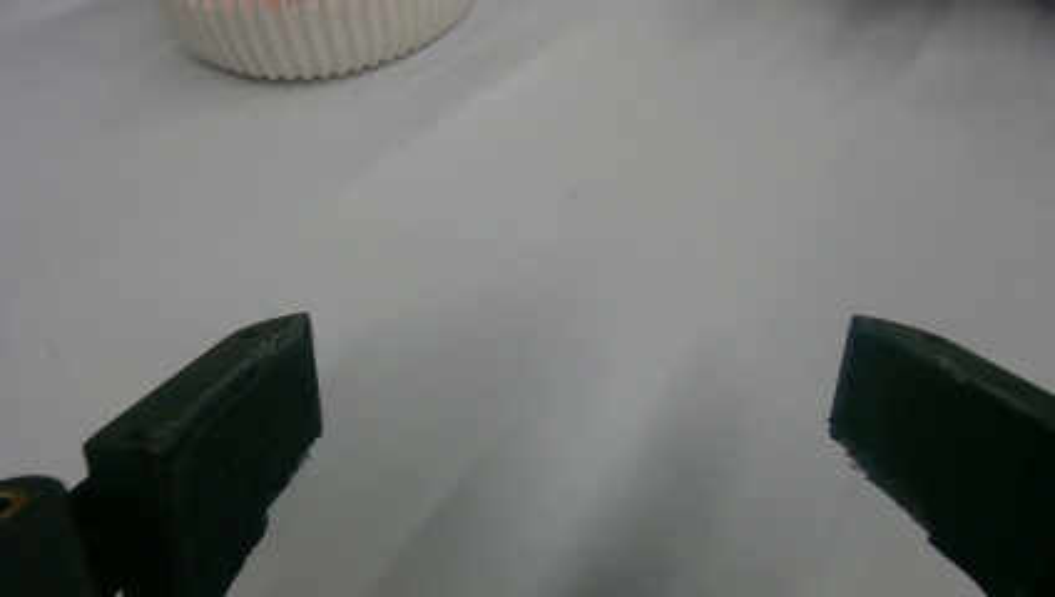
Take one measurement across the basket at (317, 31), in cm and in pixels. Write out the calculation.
True size ≈ 10.4 cm
Opposite edges: (180, 41), (431, 41)
Size in the image = 431 - 180 = 251 px
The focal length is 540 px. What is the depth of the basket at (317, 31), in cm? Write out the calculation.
Depth = focal length × true size / size in the image = 540 × 10.4 / 251 = 22.4 cm
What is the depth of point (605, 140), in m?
0.22
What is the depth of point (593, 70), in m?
0.25
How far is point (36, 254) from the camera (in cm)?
17.1
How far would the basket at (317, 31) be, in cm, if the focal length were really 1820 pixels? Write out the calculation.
Depth = focal length × true size / size in the image = 1820 × 10.4 / 251 = 75.4 cm
